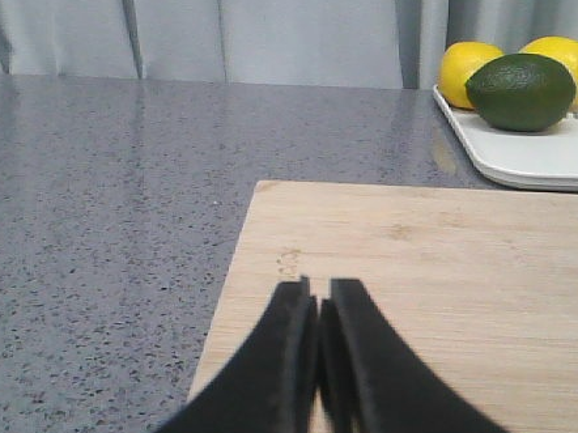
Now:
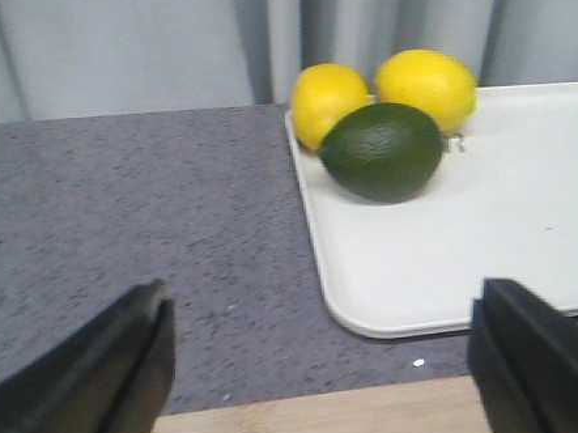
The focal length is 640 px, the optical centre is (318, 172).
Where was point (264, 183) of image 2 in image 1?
[416, 121]
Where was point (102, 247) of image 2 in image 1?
[291, 137]
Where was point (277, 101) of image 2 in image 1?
[423, 87]
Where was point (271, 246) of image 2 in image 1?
[424, 146]
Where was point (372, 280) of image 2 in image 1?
[511, 164]
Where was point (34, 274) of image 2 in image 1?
[243, 142]
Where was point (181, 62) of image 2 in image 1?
[350, 45]
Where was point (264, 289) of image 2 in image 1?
[421, 162]
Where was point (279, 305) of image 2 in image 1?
[433, 169]
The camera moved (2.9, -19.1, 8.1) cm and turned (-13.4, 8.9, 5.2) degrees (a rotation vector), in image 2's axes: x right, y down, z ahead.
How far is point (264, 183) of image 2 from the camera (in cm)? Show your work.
Match in image 1: (416, 121)
Lens distortion: small
Corrected for the turn = (416, 121) rotated by (13.4, -8.9, -5.2) degrees = (306, -39)
Shift in y = -39 − 183 = -222 px
Pixels from centre = -39 − 172 = -211 px
Depth = (focal length × move down − pixels from centre × move ahead) ÷ shift = (640 × (-19.1) − (-211) × 8.1) ÷ (-222) = (-12224 − (-1709.1)) ÷ (-222) = -10514.9 ÷ (-222) = 47.4 cm
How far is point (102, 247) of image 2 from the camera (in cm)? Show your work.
Match in image 1: (291, 137)
Lens distortion: small
Corrected for the turn = (291, 137) rotated by (13.4, -8.9, -5.2) degrees = (176, -13)
Shift in y = -13 − 247 = -260 px
Pixels from centre = -13 − 172 = -185 px
Depth = (focal length × move down − pixels from centre × move ahead) ÷ shift = (640 × (-19.1) − (-185) × 8.1) ÷ (-260) = (-12224 − (-1498.5)) ÷ (-260) = -10725.5 ÷ (-260) = 41.3 cm
